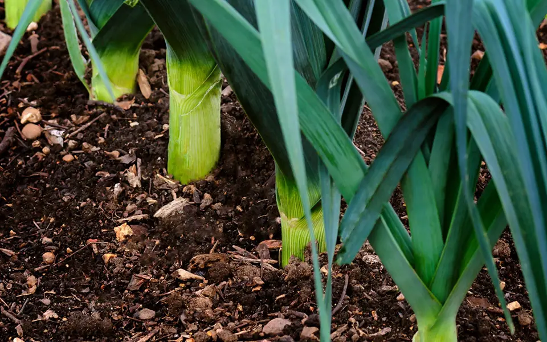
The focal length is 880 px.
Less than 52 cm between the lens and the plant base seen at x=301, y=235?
No.
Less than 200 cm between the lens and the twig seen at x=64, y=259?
Yes.
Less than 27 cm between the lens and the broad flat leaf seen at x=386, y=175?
No.
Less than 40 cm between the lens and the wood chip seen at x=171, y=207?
No.
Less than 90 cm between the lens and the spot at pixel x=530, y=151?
Yes.
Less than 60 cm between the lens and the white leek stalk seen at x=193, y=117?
No.
